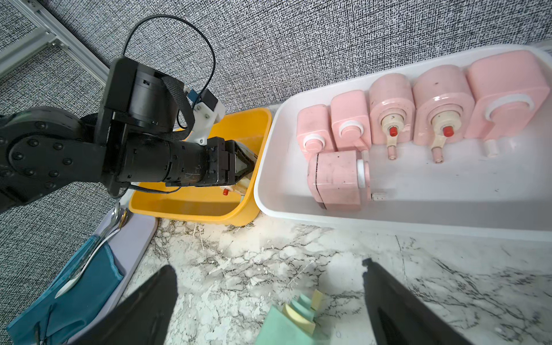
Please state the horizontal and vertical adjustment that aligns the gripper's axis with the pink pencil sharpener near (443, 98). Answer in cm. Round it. 21 cm right and 5 cm up
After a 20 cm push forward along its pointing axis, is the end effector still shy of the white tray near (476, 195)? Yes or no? no
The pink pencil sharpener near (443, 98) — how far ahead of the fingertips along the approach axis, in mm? approx. 180 mm
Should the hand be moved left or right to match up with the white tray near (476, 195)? right
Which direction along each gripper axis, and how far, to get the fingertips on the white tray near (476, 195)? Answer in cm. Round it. 25 cm right, 5 cm down and 14 cm forward
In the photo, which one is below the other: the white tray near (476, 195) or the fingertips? the fingertips
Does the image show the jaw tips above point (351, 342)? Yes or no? yes
